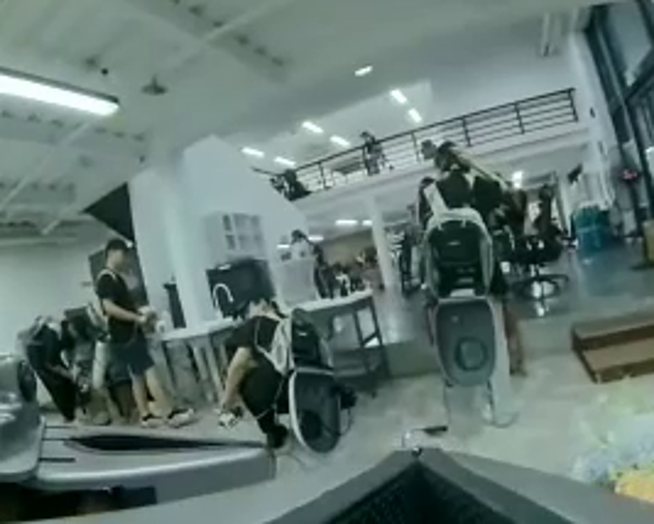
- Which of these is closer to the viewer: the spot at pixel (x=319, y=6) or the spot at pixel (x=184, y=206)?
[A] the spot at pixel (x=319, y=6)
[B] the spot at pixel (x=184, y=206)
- A
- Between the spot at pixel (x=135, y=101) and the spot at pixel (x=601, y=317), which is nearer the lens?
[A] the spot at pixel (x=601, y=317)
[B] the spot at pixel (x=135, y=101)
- A
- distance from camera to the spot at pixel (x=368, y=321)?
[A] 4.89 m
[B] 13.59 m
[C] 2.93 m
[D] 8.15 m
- C
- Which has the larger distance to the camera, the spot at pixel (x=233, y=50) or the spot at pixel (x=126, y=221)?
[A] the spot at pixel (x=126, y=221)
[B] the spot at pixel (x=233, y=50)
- A
